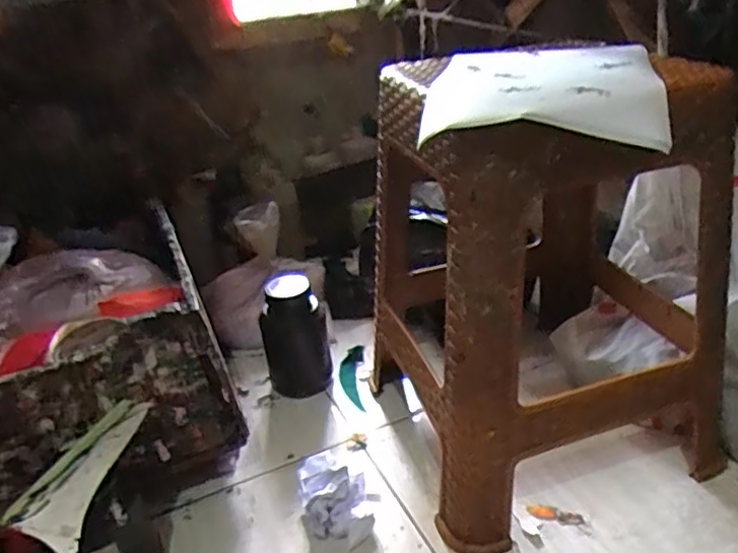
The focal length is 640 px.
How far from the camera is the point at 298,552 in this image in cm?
71.9

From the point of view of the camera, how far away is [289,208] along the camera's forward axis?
130.5 centimetres

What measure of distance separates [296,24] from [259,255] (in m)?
0.45

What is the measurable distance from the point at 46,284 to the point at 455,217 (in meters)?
0.61

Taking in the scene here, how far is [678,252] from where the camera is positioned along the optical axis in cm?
91.5

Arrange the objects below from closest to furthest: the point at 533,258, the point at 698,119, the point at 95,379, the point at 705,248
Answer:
the point at 698,119 → the point at 705,248 → the point at 95,379 → the point at 533,258

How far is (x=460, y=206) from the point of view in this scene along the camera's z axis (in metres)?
0.57

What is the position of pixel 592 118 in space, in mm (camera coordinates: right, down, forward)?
(180, -127, 507)

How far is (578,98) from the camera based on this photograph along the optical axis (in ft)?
1.74

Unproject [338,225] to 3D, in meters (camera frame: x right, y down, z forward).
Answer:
(-0.066, -0.110, 1.382)

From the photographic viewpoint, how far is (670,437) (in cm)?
81.2

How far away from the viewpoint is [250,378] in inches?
39.81

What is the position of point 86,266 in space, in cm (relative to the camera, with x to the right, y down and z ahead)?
(-39.4, -1.4, 90.1)

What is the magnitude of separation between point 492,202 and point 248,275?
666 mm

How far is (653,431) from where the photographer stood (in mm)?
817

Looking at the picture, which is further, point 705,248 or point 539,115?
point 705,248

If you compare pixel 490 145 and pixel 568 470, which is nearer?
pixel 490 145

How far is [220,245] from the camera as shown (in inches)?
49.30

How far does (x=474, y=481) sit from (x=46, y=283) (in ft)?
2.07

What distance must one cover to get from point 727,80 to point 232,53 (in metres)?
0.91

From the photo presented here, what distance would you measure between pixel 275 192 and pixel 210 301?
0.26 m

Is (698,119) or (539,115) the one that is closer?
(539,115)

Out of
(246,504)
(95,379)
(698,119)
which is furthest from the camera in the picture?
(246,504)
